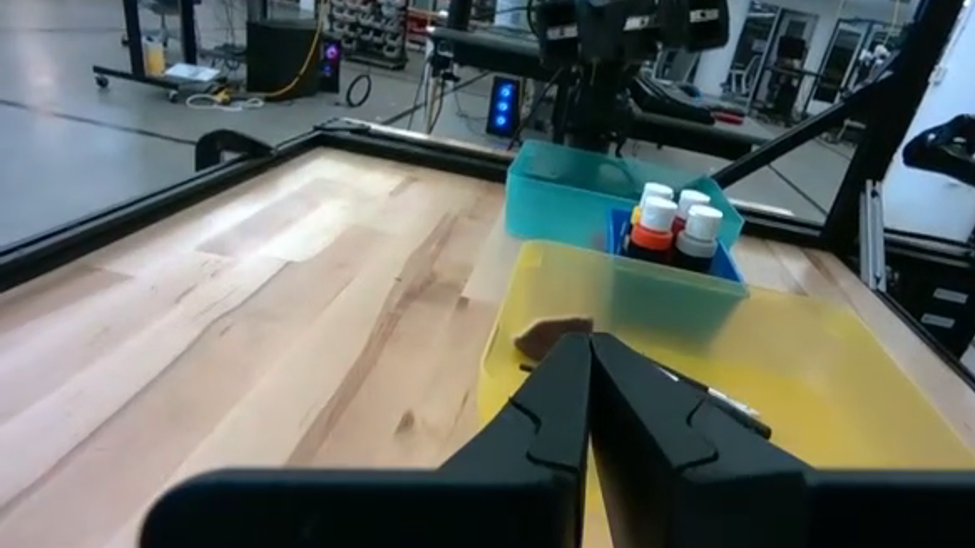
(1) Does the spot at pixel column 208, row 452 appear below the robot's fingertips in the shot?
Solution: yes
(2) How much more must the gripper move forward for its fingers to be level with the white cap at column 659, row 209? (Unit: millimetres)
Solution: roughly 332 mm
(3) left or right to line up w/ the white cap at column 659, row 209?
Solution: right
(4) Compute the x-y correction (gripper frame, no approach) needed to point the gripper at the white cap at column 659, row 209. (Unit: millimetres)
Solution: right by 86 mm and down by 57 mm
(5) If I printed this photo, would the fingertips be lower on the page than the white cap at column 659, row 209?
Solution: yes
